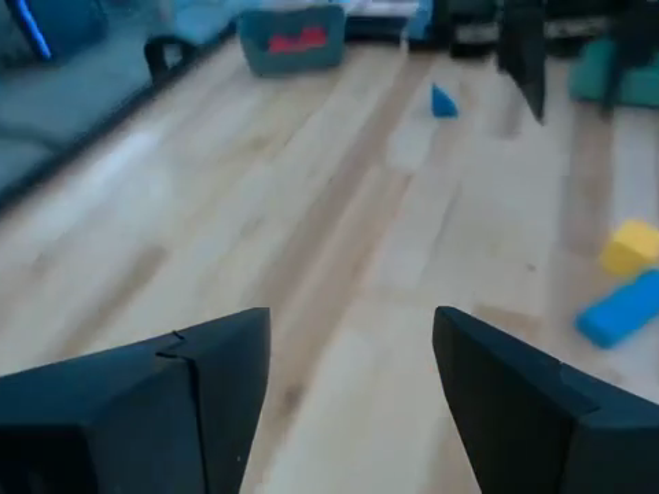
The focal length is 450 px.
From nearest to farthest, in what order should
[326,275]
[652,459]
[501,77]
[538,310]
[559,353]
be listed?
[652,459] → [559,353] → [538,310] → [326,275] → [501,77]

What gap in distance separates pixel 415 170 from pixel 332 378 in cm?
24.4

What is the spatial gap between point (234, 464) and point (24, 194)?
541 mm

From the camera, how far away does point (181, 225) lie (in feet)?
1.427

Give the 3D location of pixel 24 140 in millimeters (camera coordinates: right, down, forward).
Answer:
(-1611, -561, 2263)

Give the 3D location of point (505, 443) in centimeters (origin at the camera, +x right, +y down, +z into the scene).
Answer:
(2.9, 3.3, 7.4)

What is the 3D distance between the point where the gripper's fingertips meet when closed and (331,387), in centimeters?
20.9

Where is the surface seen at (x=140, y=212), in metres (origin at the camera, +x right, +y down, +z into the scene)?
(-0.197, -0.036, 0.454)

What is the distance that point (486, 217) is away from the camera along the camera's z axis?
16.02 inches

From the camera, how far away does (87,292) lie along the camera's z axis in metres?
0.382

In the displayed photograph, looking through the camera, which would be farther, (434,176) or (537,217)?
(434,176)

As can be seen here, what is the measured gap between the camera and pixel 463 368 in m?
0.089

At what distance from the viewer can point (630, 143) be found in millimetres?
464

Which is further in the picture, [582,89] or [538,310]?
[582,89]

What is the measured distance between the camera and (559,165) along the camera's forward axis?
44.9cm

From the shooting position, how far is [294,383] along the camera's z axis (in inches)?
12.15

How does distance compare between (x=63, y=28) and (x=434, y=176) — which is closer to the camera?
(x=434, y=176)

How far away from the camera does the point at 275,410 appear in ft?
0.968

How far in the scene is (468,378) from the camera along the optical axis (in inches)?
3.40

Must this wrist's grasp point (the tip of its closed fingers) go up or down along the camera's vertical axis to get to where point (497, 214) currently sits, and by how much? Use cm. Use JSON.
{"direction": "up", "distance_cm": 4.9}

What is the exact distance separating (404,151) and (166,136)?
0.298 m

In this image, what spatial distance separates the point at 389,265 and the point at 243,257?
0.129m

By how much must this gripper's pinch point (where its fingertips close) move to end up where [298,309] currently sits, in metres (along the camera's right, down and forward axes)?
(-0.030, 0.029, 0.242)

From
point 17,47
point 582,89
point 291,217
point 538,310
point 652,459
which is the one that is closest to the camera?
point 652,459

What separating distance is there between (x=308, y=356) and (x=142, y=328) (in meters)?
0.139

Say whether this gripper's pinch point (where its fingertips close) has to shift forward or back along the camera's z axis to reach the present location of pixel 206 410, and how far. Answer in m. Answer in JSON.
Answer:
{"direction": "back", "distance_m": 0.045}

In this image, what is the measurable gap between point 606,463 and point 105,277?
41.5cm
